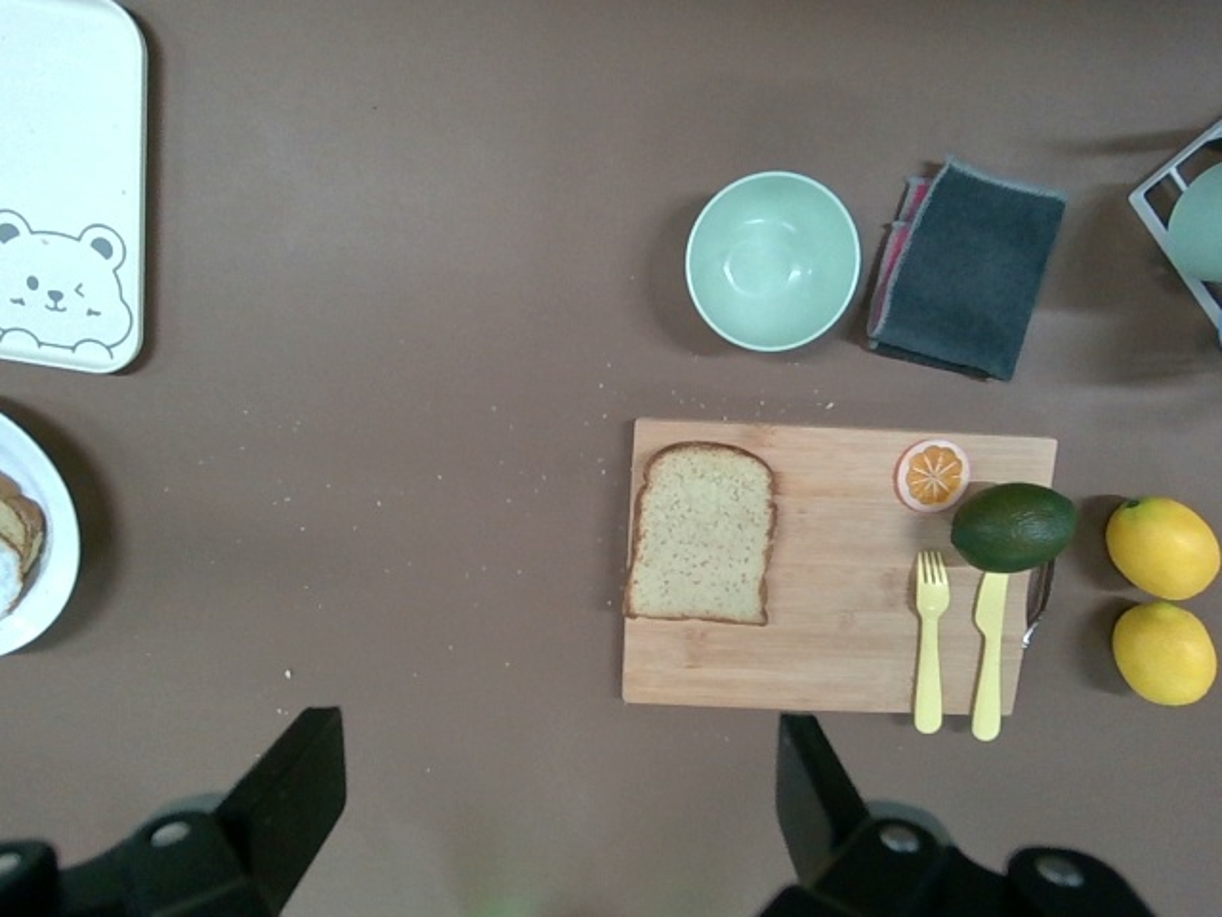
1. Quick check: width of the smaller slice at (707,501)?
11 cm.
2. Please estimate how far the plate at (52,574) lies from the wooden cutting board at (833,648).
63 cm.
